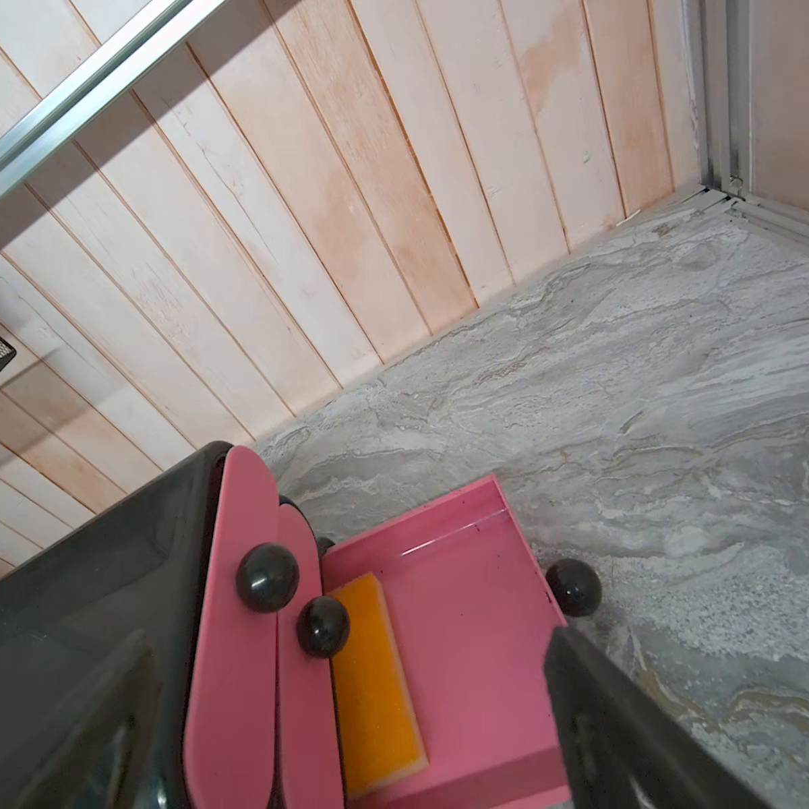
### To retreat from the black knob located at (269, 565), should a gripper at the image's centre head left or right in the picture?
right

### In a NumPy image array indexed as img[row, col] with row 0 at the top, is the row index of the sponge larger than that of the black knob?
yes

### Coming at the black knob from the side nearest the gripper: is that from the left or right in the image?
right

